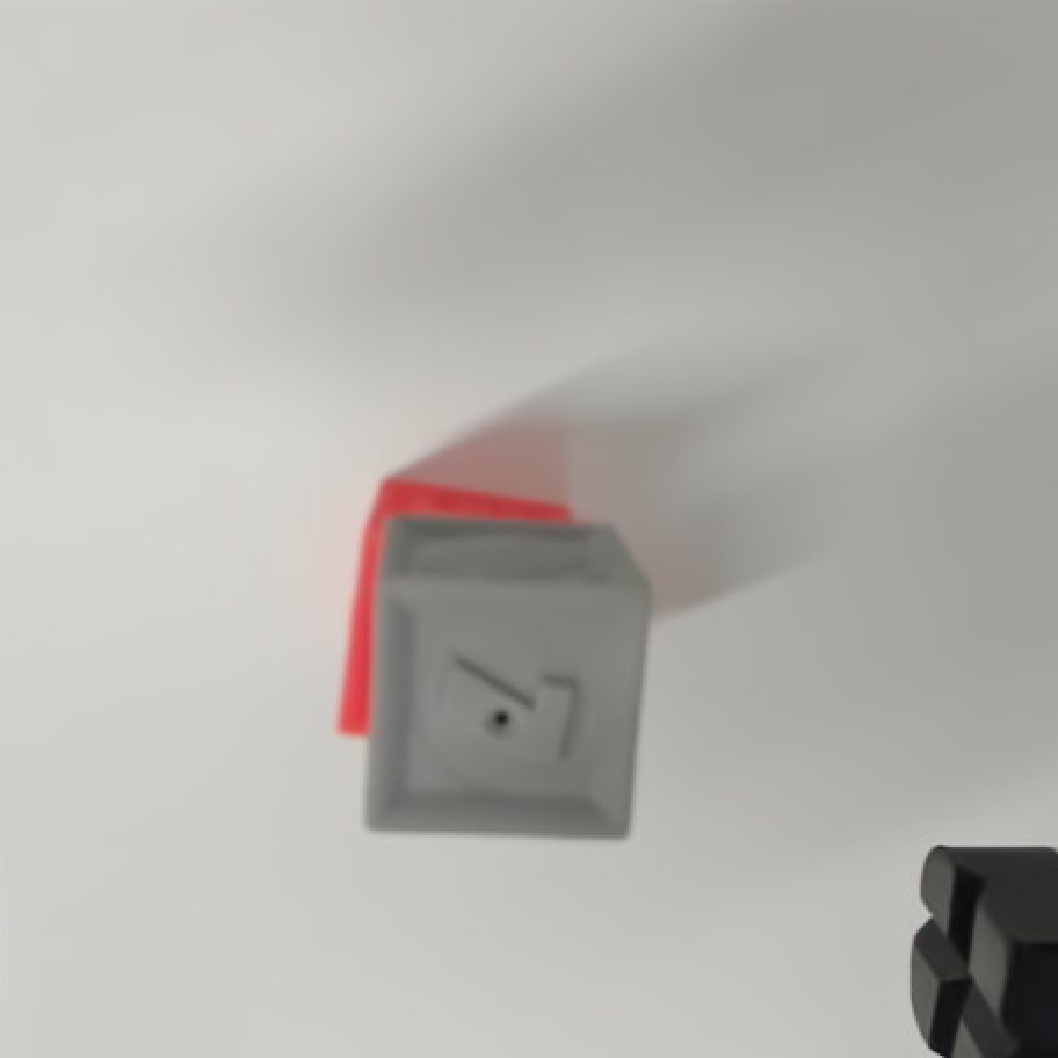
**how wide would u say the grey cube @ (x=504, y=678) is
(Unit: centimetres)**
5.1 cm

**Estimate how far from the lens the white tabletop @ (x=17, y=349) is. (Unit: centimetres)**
31.6 cm

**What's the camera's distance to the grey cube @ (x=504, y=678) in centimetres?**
22.9 cm

